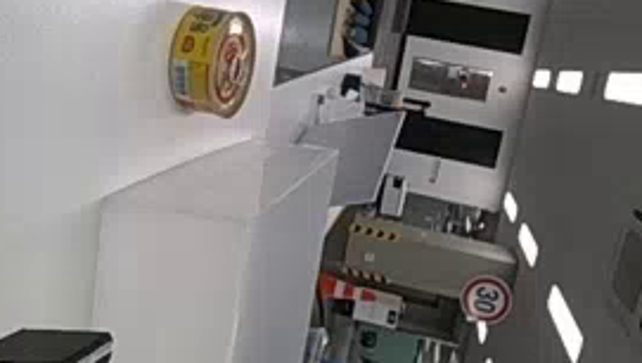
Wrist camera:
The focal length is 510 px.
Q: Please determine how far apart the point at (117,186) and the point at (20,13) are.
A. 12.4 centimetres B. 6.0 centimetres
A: A
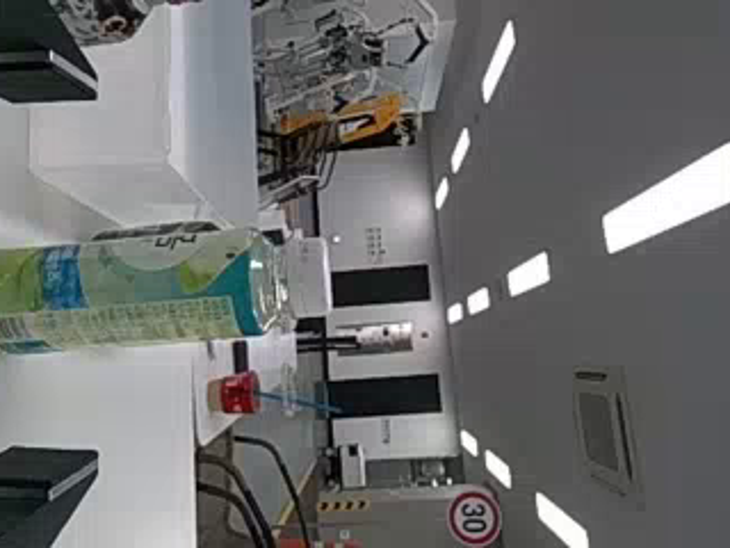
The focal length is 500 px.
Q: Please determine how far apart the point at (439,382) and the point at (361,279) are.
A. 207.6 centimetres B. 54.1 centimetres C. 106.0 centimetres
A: A
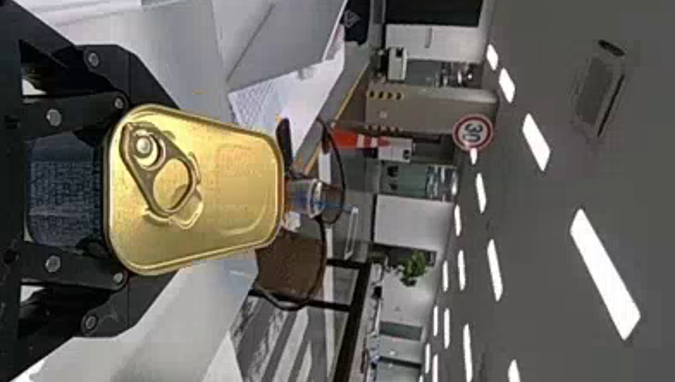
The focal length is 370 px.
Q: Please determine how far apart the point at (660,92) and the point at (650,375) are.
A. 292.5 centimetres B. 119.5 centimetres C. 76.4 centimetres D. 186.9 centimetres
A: D
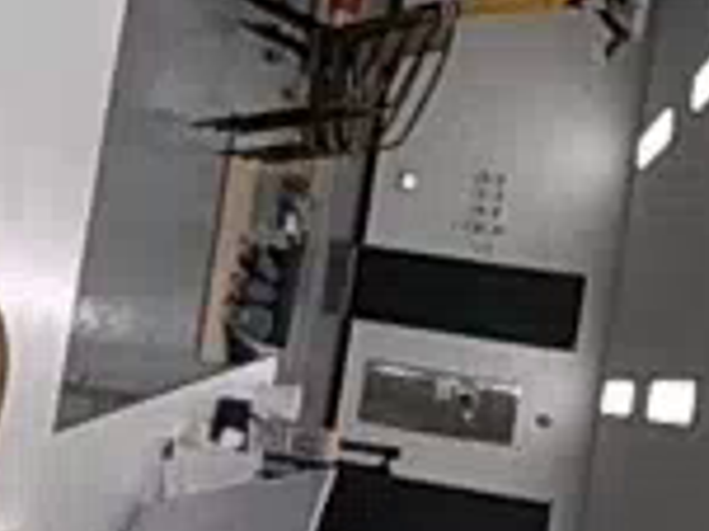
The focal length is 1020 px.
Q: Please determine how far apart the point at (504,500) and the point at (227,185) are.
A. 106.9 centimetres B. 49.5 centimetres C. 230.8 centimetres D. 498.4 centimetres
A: D
